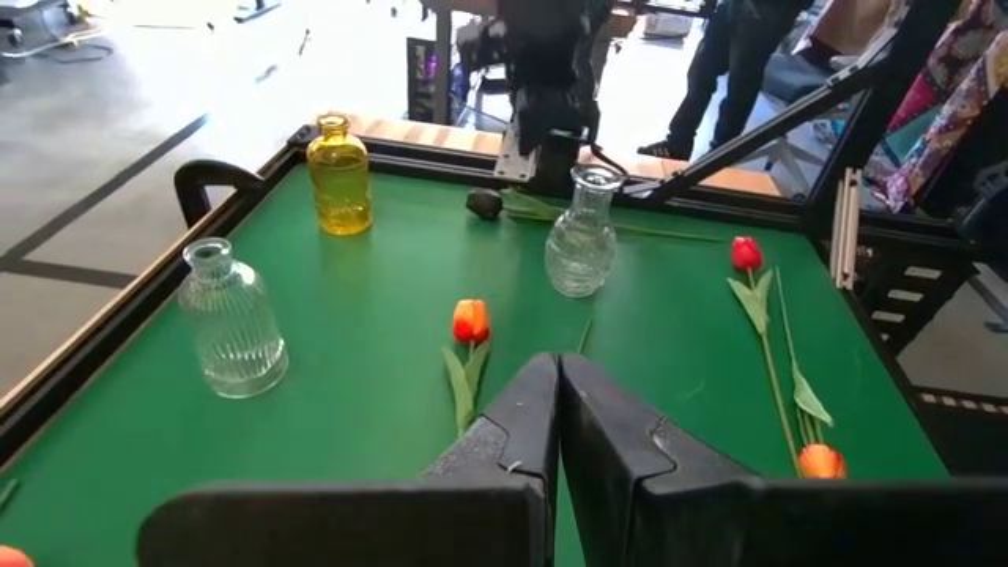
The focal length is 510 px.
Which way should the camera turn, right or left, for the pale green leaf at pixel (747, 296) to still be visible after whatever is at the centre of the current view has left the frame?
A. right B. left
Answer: A. right
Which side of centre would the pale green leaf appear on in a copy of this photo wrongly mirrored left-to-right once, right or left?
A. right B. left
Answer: B. left
